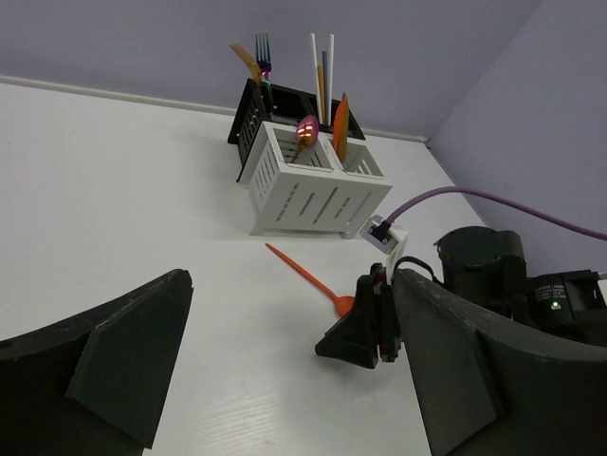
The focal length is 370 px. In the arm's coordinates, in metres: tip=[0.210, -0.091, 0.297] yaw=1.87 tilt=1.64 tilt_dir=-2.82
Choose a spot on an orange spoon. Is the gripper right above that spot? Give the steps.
Orange spoon: at (340, 306)
Going straight down, the gripper lands at: (178, 449)
Error right in the image ~ 0.181 m
Error up in the image ~ 0.195 m
Image right, in the arm's axes = (cos(yaw), sin(yaw)) = (cos(1.87), sin(1.87)) = (-0.295, 0.956)
Image up, in the arm's axes = (-sin(yaw), cos(yaw)) = (-0.956, -0.295)
Move = error right * image right + error up * image up = 0.181 * (-0.295, 0.956) + 0.195 * (-0.956, -0.295) = (-0.240, 0.116) m
Target = tip + move = (0.210, -0.091) + (-0.240, 0.116) = (-0.030, 0.025) m
Length of the move = sqrt((-0.240)**2 + 0.116**2) = 0.267 m
Lined up (within 0.02 m)? 0.267 >= 0.02, so no
